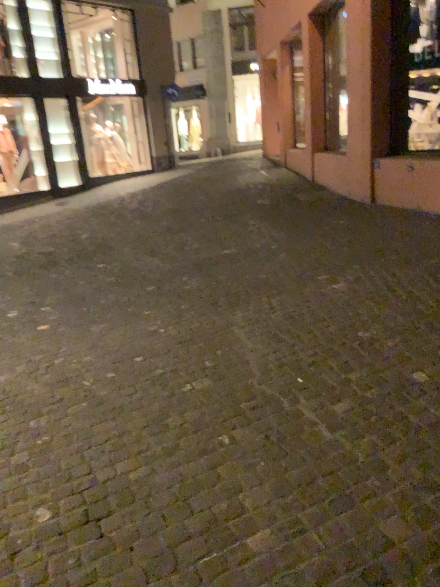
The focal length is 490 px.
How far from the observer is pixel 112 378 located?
10.5 ft

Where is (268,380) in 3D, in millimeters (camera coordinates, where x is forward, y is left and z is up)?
(2840, -285, -543)

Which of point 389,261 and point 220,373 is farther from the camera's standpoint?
point 389,261

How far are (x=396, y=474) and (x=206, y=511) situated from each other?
2.48ft

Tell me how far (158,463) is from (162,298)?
8.52 ft

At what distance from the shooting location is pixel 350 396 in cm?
252

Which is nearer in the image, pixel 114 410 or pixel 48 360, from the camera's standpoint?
pixel 114 410

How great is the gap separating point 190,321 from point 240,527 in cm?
232

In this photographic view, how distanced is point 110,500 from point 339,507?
937 millimetres

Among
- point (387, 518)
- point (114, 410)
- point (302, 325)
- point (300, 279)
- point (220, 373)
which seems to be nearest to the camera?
point (387, 518)

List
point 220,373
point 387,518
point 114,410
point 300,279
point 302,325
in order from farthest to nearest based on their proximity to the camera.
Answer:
point 300,279 > point 302,325 > point 220,373 > point 114,410 > point 387,518

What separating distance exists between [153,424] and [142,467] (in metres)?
0.36

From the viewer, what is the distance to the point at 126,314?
4441mm

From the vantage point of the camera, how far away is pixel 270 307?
4000 mm

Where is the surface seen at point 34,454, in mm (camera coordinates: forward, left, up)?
(2490, 941, -850)

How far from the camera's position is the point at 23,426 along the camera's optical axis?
9.12ft

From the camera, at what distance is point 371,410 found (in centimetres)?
237

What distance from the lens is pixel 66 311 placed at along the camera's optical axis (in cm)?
478

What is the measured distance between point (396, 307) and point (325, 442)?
172 centimetres

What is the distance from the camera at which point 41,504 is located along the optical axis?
82.8 inches

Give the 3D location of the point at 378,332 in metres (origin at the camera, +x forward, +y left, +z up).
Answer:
(3.22, -1.05, -0.30)

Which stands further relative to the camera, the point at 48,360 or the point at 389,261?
the point at 389,261

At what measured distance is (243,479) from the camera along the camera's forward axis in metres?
2.04
